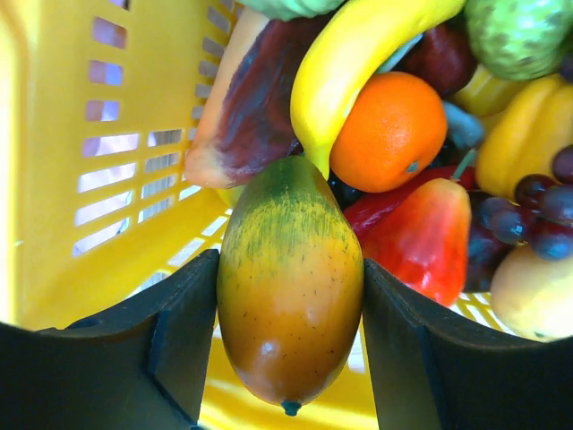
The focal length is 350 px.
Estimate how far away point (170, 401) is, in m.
0.089
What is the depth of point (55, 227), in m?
0.139
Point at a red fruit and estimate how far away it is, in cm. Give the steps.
Location: (418, 242)
Opposite edges: (395, 209), (468, 258)
Apparent size = sqrt((468 - 395)**2 + (258 - 209)**2) = 88 px
True size ~ 4.9 cm
Depth = focal length * true size / apparent size = 350 * 4.9 / 88 = 19.5 cm
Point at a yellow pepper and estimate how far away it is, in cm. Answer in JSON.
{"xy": [534, 127], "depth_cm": 20.1}
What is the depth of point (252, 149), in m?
0.222
